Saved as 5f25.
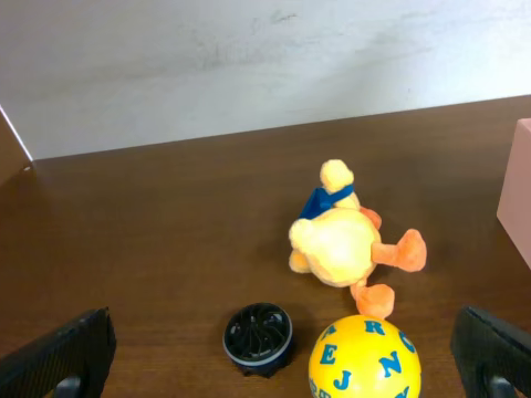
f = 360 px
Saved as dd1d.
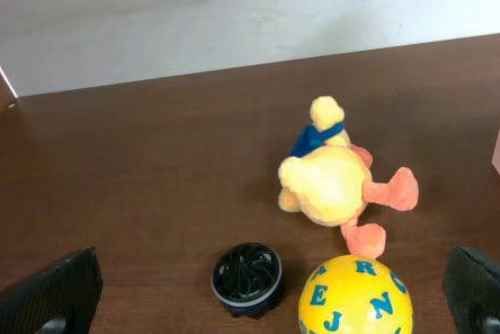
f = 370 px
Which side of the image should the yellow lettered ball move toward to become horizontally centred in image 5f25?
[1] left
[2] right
[1] left
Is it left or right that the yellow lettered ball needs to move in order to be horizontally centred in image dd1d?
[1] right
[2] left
[2] left
